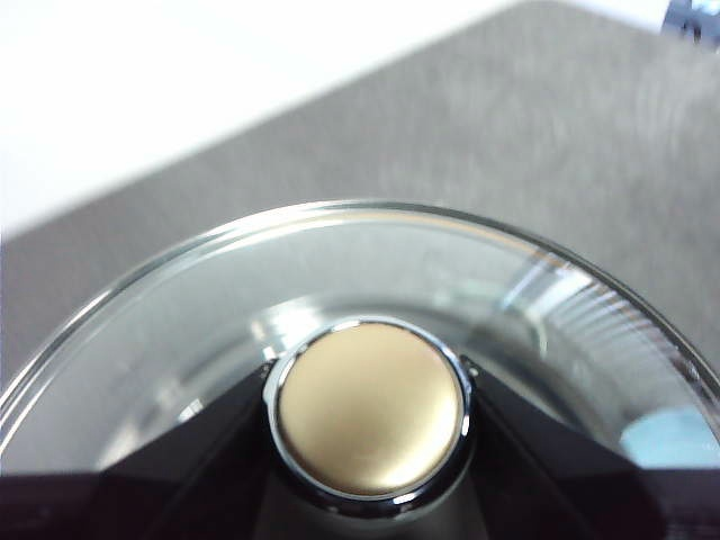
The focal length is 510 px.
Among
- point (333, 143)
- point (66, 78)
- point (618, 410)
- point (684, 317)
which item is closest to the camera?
point (618, 410)

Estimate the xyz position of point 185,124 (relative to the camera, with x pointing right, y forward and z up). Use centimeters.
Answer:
(-21.9, 61.3, 17.5)

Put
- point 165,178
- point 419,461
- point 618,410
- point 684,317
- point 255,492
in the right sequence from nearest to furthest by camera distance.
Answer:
point 419,461, point 255,492, point 618,410, point 684,317, point 165,178

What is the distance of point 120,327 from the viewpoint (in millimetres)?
169

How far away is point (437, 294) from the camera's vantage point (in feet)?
0.600

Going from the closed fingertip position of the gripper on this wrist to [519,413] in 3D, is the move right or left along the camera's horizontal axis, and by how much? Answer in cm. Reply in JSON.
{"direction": "right", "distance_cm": 2.9}

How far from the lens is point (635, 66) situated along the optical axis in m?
0.743

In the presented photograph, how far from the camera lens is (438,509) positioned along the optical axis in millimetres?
111

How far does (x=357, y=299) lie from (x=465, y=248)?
4.4cm

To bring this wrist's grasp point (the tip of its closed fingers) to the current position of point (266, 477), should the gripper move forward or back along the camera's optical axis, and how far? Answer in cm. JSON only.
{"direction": "back", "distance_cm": 2.0}

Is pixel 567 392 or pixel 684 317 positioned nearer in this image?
pixel 567 392

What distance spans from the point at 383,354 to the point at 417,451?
0.021 meters

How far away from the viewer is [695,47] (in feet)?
2.559

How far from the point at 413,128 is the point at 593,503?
2.047 ft

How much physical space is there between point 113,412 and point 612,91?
29.06 inches

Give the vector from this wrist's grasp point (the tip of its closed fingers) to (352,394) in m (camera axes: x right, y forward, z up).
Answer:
(-0.003, -0.034, 0.003)

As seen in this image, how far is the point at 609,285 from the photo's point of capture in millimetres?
168

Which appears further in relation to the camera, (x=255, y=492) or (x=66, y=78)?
(x=66, y=78)

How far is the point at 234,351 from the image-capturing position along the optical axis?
17.6 cm

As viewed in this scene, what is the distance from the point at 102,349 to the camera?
0.542 feet

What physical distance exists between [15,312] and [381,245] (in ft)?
1.450

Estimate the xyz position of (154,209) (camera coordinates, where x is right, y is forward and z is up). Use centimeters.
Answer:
(-23.5, 56.4, 6.7)

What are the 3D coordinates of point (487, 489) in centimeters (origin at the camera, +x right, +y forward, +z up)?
(2.6, 11.2, -4.8)

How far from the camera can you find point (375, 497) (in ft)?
0.284

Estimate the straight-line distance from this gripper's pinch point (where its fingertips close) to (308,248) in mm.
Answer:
69

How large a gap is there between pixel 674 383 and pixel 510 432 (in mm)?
87

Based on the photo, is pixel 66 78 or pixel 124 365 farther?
pixel 66 78
